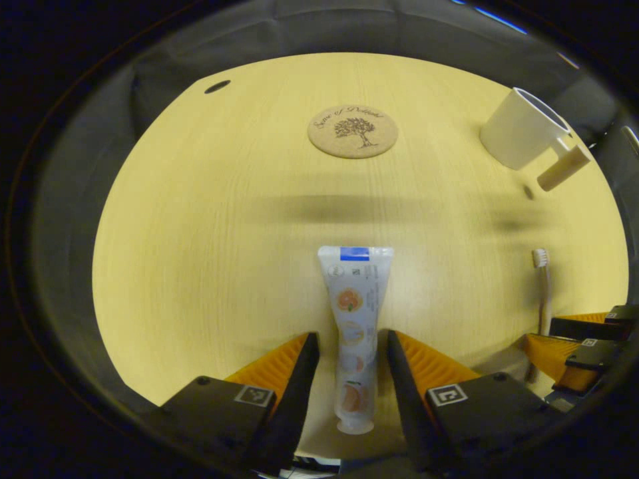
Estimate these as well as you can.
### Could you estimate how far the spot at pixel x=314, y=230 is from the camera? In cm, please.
16.3

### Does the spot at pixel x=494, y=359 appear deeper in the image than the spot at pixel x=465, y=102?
No.

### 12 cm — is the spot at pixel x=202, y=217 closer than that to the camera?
No.

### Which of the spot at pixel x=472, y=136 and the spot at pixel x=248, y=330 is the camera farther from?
spot at pixel x=472, y=136

